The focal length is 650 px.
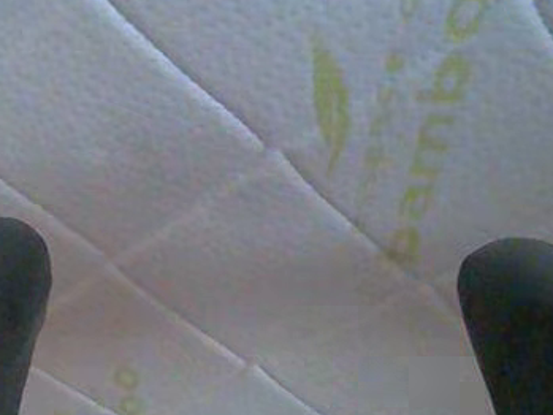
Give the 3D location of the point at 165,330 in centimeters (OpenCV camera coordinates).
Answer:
(-6.3, 6.9, 35.2)

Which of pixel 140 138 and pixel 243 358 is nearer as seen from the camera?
pixel 140 138

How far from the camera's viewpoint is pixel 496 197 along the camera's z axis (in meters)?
0.287

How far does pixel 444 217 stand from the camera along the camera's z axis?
0.295 metres

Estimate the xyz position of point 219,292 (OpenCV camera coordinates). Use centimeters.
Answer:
(-3.1, 4.5, 33.1)

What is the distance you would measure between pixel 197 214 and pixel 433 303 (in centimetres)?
12.6

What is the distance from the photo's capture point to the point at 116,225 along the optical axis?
30.6 cm

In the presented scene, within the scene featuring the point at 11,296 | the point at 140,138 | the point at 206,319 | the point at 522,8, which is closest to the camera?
the point at 11,296

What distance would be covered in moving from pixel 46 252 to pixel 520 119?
0.215 m

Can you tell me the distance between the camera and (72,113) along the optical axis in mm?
267

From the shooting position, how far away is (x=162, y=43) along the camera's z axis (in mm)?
246

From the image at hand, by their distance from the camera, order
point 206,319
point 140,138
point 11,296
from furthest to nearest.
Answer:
point 206,319 > point 140,138 > point 11,296

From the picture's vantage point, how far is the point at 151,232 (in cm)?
30.7

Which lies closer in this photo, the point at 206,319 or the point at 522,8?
the point at 522,8

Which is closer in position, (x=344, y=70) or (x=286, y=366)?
(x=344, y=70)

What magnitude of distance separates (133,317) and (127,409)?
0.093 metres

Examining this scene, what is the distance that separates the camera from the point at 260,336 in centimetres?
35.1

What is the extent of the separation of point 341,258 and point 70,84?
0.484 ft

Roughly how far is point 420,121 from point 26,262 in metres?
0.205

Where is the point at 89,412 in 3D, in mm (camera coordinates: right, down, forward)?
(-124, 136, 409)

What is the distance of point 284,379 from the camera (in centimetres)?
37.3

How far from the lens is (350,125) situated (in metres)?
0.268

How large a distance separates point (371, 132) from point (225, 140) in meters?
0.060
